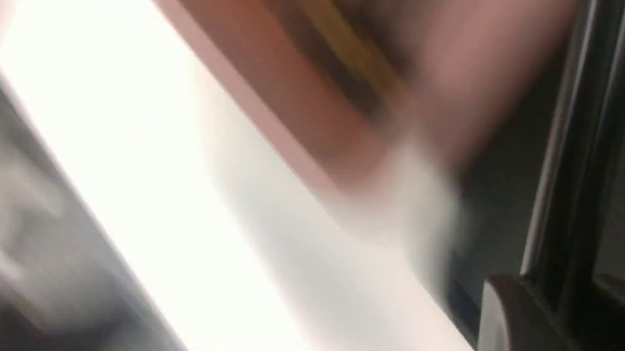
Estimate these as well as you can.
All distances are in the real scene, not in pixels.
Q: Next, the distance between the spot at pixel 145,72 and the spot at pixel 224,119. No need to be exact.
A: Around 0.09 m
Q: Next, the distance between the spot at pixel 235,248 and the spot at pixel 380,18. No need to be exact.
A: Around 0.18 m
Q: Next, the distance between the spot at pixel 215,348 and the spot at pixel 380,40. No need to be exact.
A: Around 0.23 m
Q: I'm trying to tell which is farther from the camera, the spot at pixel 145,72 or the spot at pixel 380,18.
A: The spot at pixel 145,72
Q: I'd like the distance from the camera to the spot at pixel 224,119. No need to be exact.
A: Around 0.38 m
